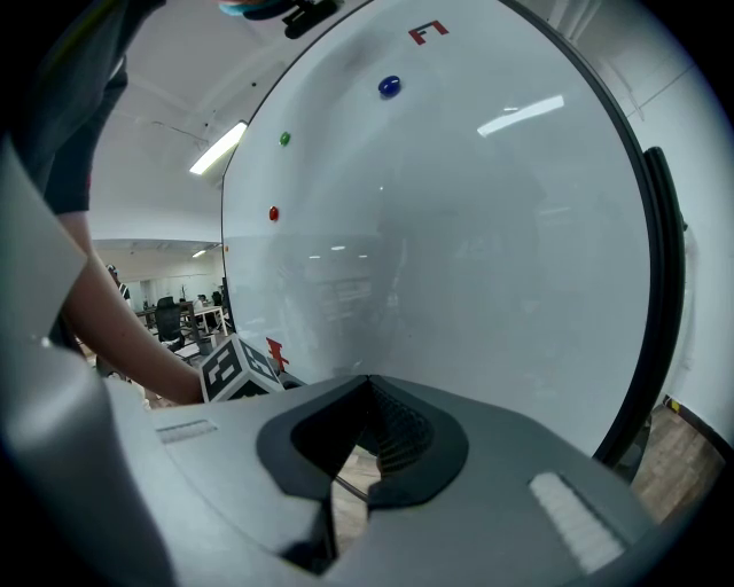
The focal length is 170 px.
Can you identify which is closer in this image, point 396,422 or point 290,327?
point 396,422

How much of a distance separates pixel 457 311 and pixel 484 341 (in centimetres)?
3.9

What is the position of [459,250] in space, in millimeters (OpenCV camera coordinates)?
(80, -35, 143)

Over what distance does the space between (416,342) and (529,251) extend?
13.8 cm

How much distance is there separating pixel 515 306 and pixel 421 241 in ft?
0.340

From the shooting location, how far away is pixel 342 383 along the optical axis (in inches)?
3.54

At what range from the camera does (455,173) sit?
129 millimetres

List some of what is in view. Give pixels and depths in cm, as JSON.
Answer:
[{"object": "whiteboard", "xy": [459, 228], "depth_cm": 13.9}]

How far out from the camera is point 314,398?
0.072 m

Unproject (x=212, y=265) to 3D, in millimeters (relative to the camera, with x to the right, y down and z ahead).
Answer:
(-4497, -685, 3972)

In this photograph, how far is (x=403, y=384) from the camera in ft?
0.293

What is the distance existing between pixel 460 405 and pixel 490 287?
107 millimetres

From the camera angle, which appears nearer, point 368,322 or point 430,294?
point 430,294

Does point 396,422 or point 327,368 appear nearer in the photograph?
point 396,422

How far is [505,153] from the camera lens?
0.100m

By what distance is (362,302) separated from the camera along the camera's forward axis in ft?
0.713

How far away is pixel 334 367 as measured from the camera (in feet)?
0.915

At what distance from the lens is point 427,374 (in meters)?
0.180
